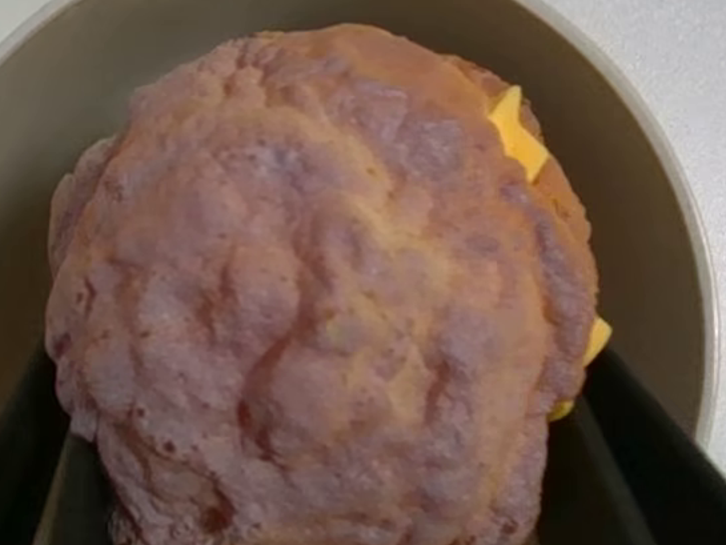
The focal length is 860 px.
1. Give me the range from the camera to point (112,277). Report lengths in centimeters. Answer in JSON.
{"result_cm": 8.2}
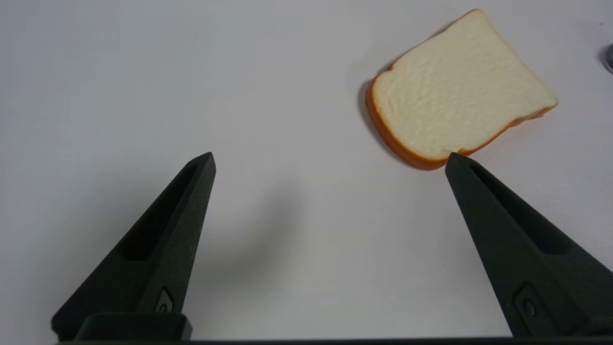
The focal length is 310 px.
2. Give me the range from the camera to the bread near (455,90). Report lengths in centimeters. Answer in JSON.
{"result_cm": 26.0}
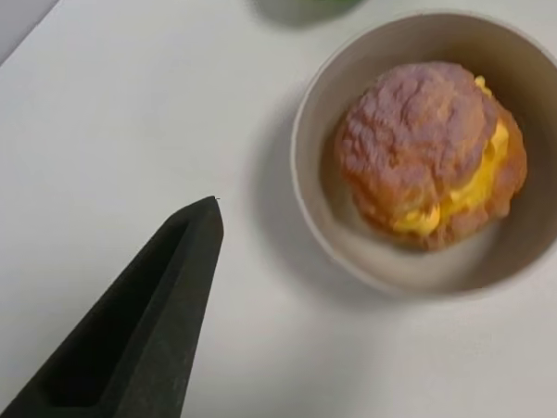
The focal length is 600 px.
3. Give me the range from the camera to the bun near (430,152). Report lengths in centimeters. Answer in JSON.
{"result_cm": 25.3}
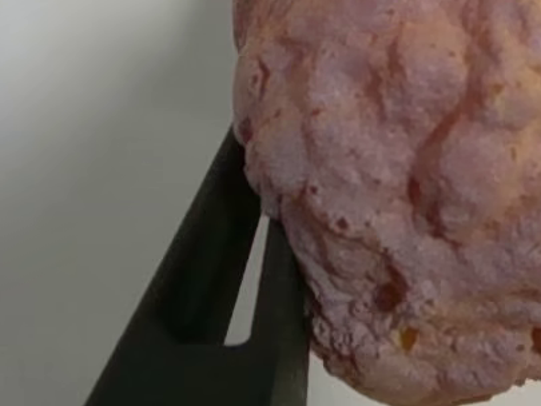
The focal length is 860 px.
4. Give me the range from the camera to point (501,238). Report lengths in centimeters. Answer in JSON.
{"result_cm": 7.8}
